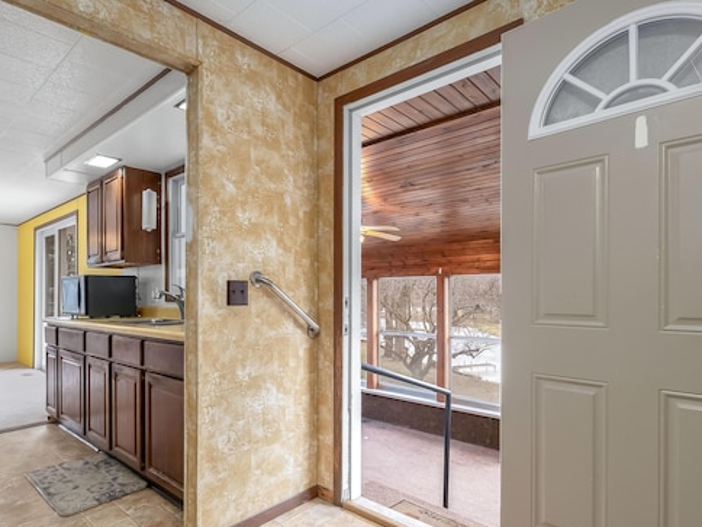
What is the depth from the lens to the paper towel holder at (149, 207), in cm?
373.0
